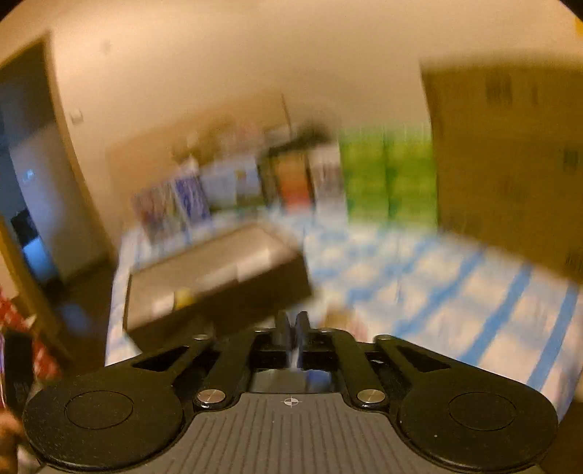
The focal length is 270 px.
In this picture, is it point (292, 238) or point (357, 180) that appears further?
point (292, 238)

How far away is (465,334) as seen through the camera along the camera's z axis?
1.133ft

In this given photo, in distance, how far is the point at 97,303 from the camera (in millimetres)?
1854

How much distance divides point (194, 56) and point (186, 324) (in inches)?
73.94

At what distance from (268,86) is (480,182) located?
5.951ft

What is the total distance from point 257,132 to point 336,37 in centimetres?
72.2

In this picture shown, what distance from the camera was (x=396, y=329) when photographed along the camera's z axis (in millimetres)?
405

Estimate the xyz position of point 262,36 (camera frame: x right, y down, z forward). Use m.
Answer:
(-0.210, -1.620, 1.566)

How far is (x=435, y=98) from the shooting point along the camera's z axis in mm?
431

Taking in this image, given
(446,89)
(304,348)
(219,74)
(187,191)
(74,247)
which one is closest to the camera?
(304,348)

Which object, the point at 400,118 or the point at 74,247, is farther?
the point at 74,247

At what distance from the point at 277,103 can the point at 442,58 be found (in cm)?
135.9

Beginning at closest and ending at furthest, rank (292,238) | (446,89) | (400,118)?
(446,89), (292,238), (400,118)

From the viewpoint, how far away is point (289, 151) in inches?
59.76

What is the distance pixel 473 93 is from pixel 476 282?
1.164 ft

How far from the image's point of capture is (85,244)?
2398 millimetres

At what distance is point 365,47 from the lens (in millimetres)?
1021

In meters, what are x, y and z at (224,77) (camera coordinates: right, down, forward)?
(-0.471, -1.241, 1.610)

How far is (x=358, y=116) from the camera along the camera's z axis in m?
1.329

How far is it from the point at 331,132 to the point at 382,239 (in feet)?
3.928

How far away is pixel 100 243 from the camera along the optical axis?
8.032ft

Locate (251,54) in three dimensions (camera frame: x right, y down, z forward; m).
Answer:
(-0.288, -1.466, 1.616)

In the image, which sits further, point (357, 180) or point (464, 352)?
point (357, 180)
